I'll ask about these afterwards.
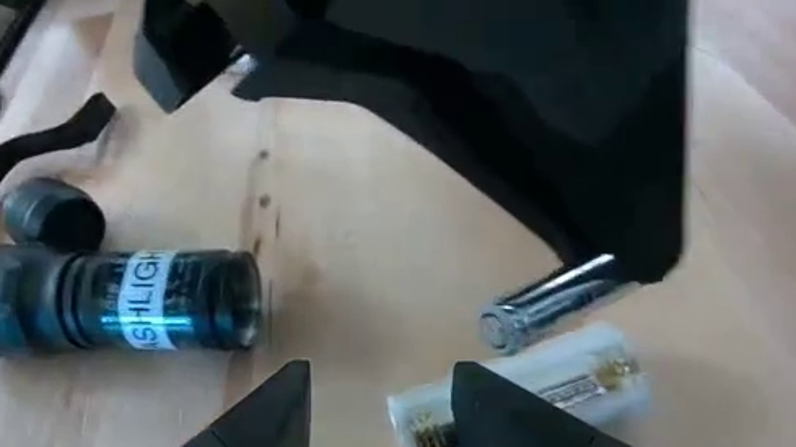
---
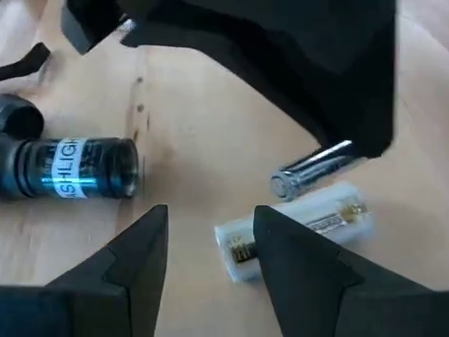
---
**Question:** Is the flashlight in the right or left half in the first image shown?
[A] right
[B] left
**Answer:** [B] left

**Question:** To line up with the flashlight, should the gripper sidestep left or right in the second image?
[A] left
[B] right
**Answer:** [A] left

